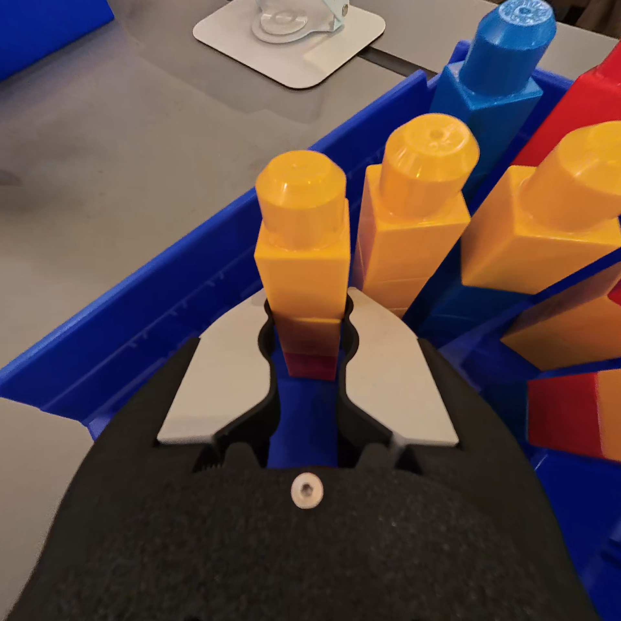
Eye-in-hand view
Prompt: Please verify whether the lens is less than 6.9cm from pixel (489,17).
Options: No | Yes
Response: No

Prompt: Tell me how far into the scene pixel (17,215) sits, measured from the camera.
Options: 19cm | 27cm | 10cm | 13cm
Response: 27cm

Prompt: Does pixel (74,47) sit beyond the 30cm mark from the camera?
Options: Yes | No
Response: Yes

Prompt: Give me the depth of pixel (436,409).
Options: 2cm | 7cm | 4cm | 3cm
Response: 7cm

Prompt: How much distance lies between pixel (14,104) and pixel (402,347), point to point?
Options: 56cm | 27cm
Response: 56cm

